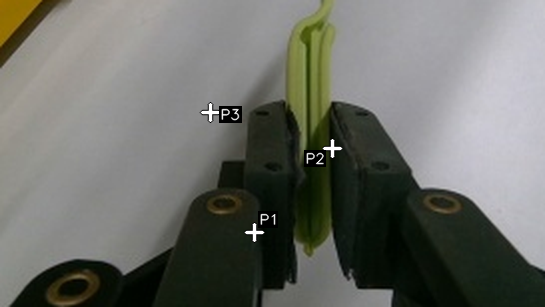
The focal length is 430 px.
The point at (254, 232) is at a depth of 6.8 centimeters.
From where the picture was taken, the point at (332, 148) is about 9.6 centimeters away.
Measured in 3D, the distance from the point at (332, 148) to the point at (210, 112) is 6.7 centimeters.
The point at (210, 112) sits 15.2 centimeters from the camera.
